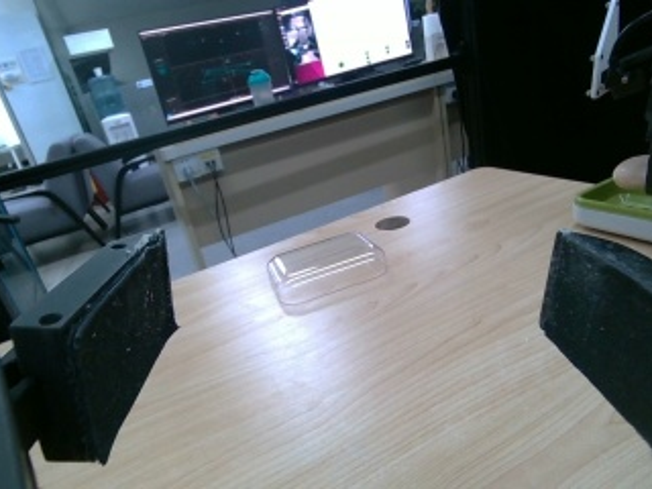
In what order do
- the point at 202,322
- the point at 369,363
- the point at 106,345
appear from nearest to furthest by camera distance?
the point at 106,345, the point at 369,363, the point at 202,322

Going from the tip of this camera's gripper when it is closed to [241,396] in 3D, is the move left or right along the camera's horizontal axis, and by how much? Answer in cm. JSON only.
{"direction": "left", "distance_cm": 7.9}

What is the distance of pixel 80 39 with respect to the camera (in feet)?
10.73

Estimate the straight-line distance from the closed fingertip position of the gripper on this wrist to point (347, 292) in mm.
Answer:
385

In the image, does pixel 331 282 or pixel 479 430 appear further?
pixel 331 282

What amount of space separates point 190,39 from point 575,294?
1.85 meters

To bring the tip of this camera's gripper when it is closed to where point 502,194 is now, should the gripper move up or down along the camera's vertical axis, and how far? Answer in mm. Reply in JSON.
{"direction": "up", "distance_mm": 80}

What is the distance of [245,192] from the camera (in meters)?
1.58

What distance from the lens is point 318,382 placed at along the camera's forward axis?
37.3 centimetres

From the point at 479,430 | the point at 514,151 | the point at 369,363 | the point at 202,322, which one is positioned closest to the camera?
the point at 479,430

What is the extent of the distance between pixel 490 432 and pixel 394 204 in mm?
456

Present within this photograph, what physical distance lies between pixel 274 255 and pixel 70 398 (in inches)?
22.63

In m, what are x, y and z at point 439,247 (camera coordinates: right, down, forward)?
(0.137, 0.004, 0.543)

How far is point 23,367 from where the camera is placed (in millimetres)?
65

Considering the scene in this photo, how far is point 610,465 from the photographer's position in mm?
254

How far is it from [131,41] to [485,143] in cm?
313.1

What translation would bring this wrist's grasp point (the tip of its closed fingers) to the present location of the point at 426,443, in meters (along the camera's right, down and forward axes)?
(0.061, 0.125, 0.181)

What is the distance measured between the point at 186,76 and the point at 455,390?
5.492 feet

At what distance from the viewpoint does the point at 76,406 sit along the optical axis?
0.07 m

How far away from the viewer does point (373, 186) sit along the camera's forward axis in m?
1.73

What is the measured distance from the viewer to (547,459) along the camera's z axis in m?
0.27

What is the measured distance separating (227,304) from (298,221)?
114.9 centimetres

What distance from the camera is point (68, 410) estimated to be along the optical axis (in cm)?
6.7

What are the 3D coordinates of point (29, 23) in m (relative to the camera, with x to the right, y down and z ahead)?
(-2.210, -1.648, 3.199)

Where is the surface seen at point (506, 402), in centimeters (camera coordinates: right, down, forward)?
(12.5, 11.0, 31.1)

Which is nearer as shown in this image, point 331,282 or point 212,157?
point 331,282

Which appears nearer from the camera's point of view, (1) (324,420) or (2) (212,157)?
(1) (324,420)
